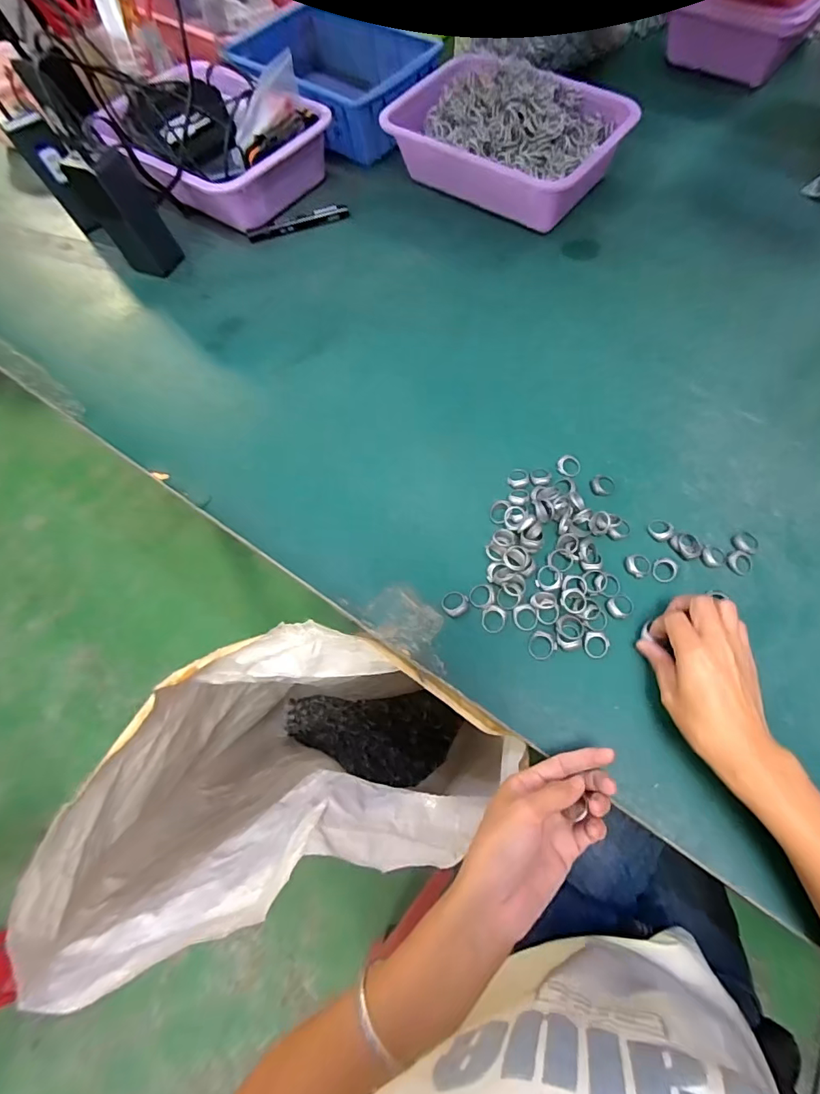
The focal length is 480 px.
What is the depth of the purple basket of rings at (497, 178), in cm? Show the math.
Edges: (404, 93), (604, 176)
Actual size ≈ 30.7 cm
Apparent size = √((604 − 404)² + (176 − 93)²) = 217 px
Distance from the camera = focal length × actual size ÷ apparent size = 480 × 30.7 ÷ 217 = 67.9 cm
